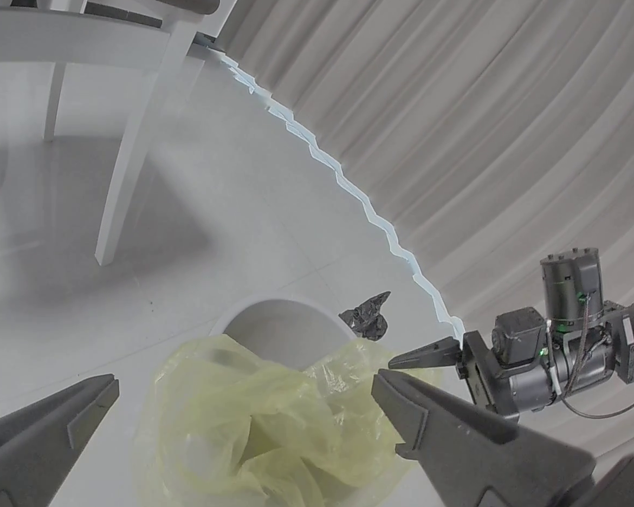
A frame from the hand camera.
**Question:** Which one's nearer, the point at (x=369, y=71) or the point at (x=37, y=260)?
**Answer:** The point at (x=37, y=260).

**Question:** What's the difference between how far the point at (x=433, y=15) is and how far the point at (x=142, y=273) is from the camera?
**Answer:** Approximately 58.5 centimetres.

**Question:** is the point at (x=154, y=40) closer than 31 centimetres to the camera
Write 1 for yes and 0 for no.
**Answer:** 1

**Question:** What distance separates the point at (x=37, y=260) from the point at (x=142, y=273)?
**Answer:** Approximately 18.9 centimetres.

**Question:** Depth reading at the point at (x=157, y=254)?
**Answer:** Approximately 48.6 centimetres.

